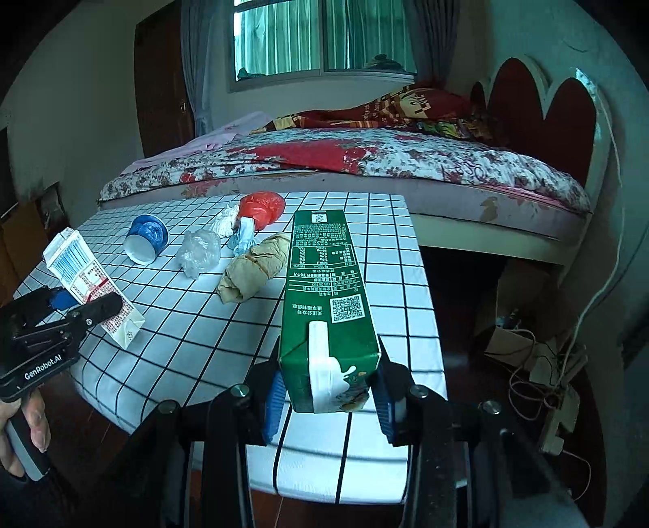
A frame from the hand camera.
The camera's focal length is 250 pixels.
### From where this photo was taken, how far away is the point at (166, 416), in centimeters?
6 cm

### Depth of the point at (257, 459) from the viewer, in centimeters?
14 cm

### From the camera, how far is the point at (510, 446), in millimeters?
45 mm

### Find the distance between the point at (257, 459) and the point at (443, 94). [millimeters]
1647 mm

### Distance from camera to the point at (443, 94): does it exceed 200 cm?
no

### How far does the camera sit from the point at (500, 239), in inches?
24 in

